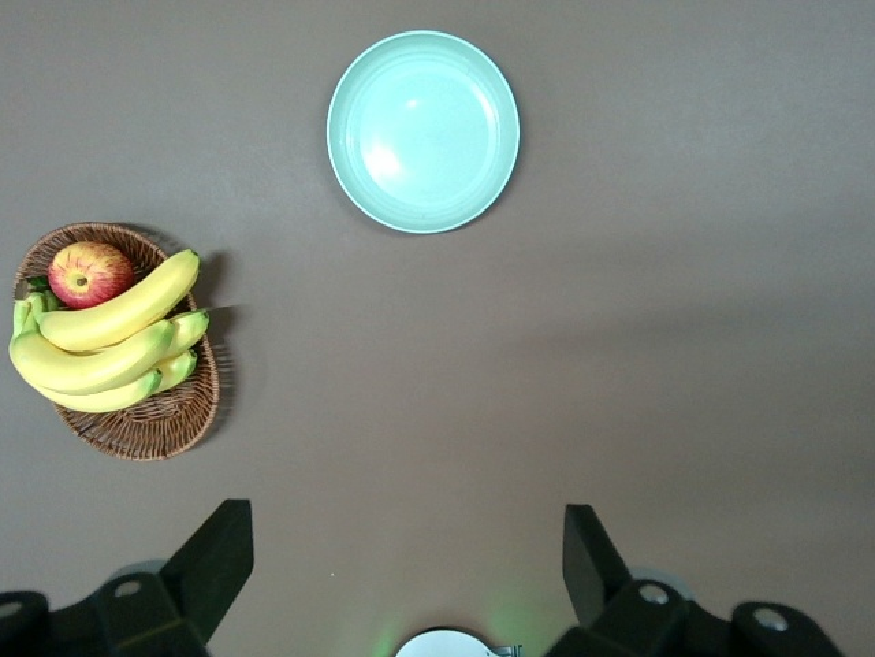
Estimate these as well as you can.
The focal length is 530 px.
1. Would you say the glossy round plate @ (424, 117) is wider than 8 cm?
yes
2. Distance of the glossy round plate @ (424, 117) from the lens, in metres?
0.56 m
